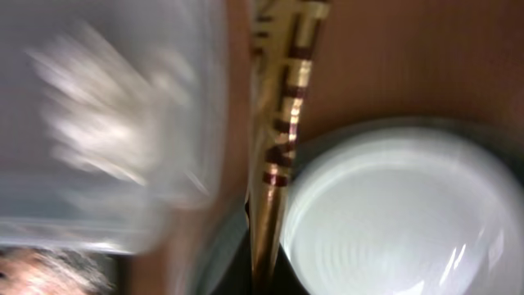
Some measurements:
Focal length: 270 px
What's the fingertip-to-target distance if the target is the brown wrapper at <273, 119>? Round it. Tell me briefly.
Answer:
6 in, roughly.
